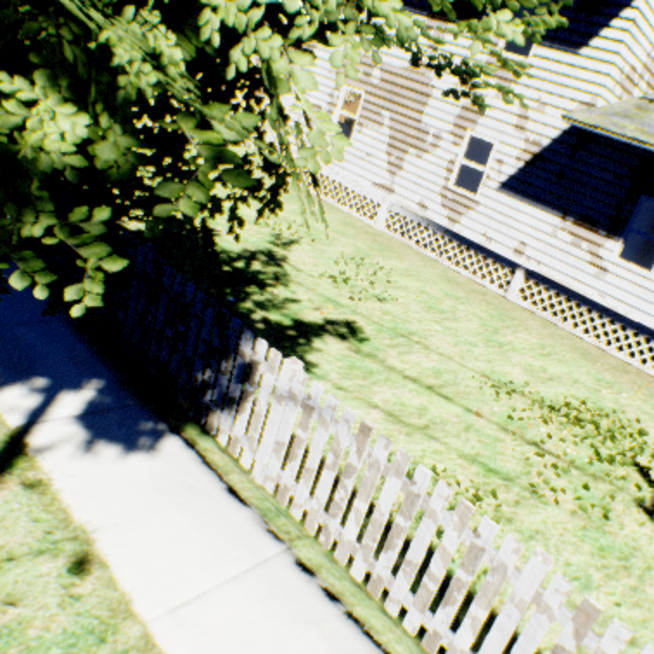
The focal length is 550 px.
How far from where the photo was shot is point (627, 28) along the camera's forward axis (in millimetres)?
11515

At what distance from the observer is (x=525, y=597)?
10.9ft

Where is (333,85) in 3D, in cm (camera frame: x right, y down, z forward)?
(33, -764, 1794)

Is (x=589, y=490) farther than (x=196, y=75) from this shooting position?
Yes

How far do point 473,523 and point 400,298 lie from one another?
6660mm

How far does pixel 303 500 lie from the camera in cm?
478

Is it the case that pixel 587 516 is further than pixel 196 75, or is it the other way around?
pixel 587 516

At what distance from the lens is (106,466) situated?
4.89m

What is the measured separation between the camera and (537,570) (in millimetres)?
3246

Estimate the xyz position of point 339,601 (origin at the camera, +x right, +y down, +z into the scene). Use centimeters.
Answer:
(12, 206, 413)

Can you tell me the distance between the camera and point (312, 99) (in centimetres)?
1865

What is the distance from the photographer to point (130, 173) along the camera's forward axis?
1.94 meters

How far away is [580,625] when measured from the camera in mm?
3066

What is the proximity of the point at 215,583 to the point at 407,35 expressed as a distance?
368cm

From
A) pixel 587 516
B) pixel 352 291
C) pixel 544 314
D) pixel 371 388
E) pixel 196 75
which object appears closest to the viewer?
pixel 196 75

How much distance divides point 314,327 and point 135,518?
4859 mm

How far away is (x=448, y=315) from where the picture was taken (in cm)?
1148

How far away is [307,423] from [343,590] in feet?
4.36

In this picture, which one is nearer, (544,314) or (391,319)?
(391,319)

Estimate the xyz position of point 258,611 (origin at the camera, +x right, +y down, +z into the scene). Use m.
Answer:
(-0.45, 1.98, 3.91)

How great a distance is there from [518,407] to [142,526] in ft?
19.2

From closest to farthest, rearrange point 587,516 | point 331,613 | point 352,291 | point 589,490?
point 331,613
point 587,516
point 589,490
point 352,291

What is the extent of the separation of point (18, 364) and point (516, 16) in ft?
47.3
